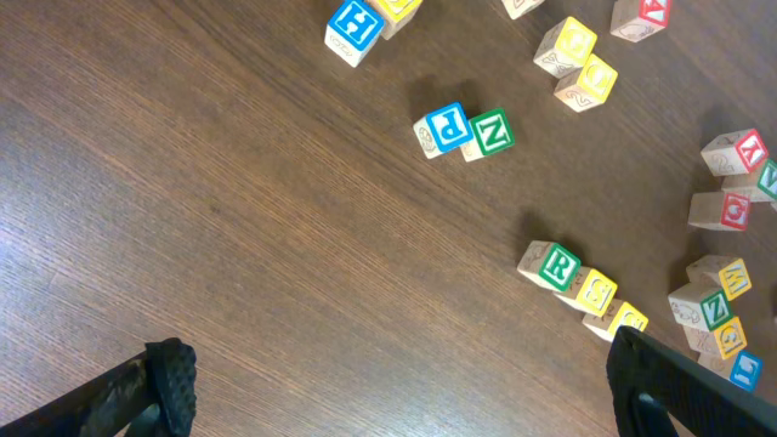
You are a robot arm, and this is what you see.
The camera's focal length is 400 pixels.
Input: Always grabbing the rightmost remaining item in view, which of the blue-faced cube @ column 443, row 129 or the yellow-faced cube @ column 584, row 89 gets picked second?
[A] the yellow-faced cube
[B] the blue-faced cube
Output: [B] the blue-faced cube
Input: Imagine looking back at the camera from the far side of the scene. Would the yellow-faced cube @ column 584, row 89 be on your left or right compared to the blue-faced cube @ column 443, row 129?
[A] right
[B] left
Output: [B] left
